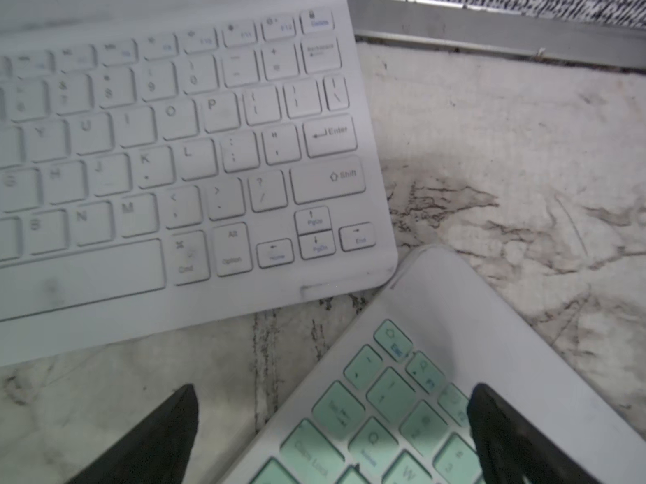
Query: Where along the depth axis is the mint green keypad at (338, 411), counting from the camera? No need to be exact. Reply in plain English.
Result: Approximately 11 cm.
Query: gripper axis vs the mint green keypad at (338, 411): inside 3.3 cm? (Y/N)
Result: Y
